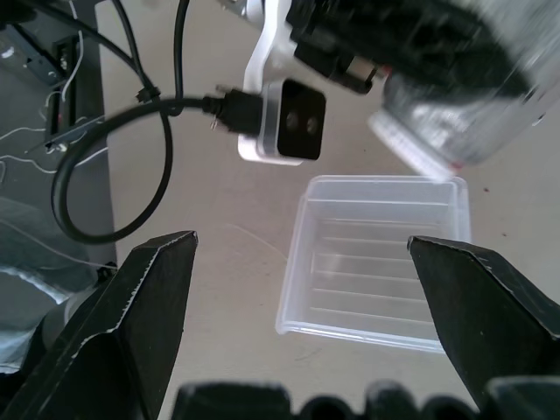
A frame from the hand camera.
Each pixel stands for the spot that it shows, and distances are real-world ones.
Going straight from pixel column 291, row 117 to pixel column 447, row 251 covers 9.5 centimetres.
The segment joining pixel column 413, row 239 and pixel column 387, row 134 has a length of 5.4 centimetres.
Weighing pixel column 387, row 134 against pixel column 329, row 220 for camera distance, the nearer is pixel column 387, row 134.
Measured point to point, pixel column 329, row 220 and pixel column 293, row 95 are 13.2 centimetres apart.
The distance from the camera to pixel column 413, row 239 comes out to 10.3 centimetres.
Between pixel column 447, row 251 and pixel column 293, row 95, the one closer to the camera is pixel column 447, row 251.
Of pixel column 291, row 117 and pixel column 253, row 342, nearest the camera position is pixel column 291, row 117.
